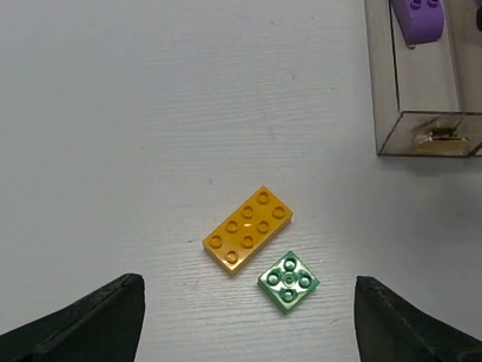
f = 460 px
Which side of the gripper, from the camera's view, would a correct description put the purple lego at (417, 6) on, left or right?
right
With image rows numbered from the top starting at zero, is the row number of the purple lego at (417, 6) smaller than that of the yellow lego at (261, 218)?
yes
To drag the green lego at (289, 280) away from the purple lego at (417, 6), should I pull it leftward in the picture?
yes
